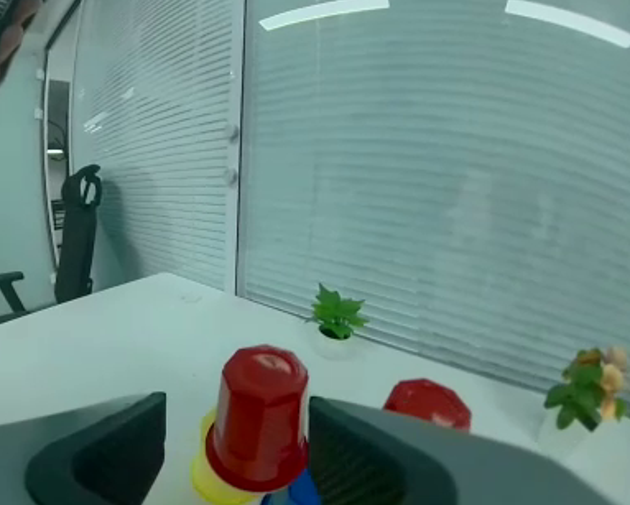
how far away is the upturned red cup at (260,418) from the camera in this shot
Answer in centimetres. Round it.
10 centimetres
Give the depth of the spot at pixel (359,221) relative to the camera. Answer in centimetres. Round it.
46 centimetres
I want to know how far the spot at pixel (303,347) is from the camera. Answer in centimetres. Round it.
40 centimetres
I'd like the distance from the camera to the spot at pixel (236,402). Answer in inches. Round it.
4 inches
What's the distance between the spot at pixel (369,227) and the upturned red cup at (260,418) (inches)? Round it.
15 inches
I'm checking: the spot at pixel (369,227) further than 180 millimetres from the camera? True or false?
true
